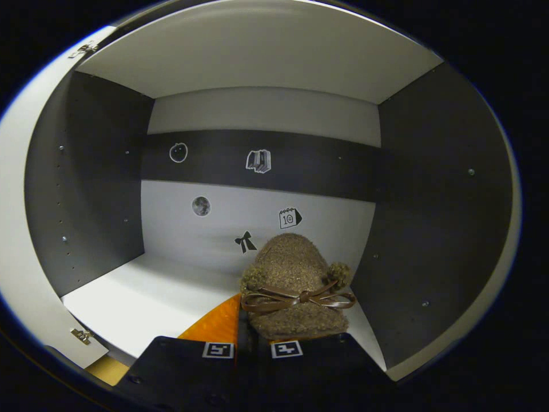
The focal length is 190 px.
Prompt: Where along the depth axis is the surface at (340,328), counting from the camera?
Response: 7.2 cm

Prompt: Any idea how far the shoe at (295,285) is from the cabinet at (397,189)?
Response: 24.7 cm

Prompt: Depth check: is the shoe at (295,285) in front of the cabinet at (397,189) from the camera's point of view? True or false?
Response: True

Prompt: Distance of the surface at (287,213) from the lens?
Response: 32.3 cm

